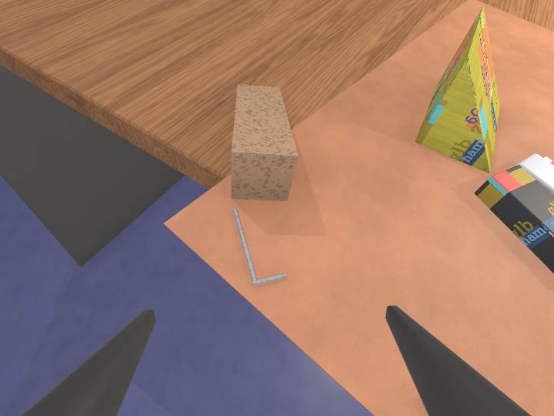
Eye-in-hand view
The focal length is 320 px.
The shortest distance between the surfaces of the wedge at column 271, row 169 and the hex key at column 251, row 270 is 0.010 metres.
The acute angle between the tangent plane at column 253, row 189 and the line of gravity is 0°.
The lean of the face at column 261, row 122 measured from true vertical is 71°.
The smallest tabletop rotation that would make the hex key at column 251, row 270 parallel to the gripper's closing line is 74°.
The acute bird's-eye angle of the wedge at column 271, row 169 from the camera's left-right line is 88°.
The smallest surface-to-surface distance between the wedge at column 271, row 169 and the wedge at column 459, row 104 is 0.124 metres.
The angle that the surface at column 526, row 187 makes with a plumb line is 90°.
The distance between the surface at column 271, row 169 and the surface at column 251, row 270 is 0.067 metres.
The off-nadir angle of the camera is 36°.
